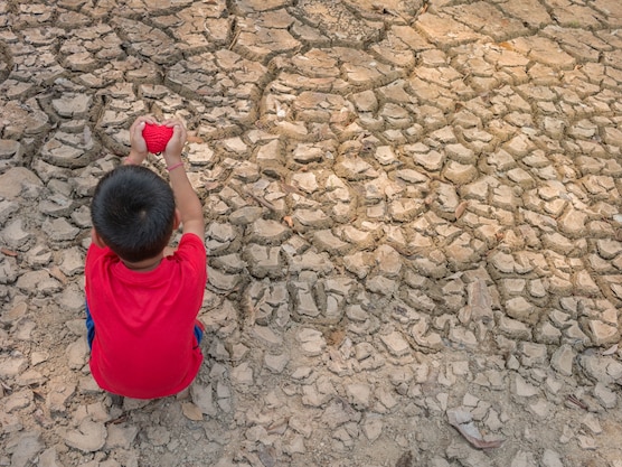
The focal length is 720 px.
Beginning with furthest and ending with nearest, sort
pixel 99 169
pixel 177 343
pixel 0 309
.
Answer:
1. pixel 99 169
2. pixel 0 309
3. pixel 177 343

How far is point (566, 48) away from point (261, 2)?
1.52m

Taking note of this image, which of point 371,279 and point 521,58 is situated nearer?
point 371,279

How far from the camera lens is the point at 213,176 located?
8.96 feet

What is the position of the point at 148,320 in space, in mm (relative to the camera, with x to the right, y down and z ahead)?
(-410, 220, 1815)

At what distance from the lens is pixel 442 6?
3.72 meters

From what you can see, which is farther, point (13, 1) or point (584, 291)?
point (13, 1)

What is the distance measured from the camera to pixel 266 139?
289cm

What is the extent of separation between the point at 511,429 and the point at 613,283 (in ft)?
2.44

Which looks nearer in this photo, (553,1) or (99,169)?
(99,169)

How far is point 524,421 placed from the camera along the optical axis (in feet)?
7.26

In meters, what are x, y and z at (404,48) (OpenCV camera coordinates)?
(0.44, -0.88, 3.44)

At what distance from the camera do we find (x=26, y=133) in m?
2.74

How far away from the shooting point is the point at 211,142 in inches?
113

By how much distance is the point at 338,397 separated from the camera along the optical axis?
221 cm

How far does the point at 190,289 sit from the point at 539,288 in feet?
4.28

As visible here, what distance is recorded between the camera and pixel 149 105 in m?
2.95

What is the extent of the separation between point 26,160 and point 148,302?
1.17m

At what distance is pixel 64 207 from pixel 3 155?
353 mm

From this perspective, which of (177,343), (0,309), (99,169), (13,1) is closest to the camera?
(177,343)

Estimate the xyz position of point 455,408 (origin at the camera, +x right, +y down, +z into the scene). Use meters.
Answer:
(0.44, 0.53, 2.21)

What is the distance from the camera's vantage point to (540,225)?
274 centimetres

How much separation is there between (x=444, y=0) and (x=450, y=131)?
1.05 meters
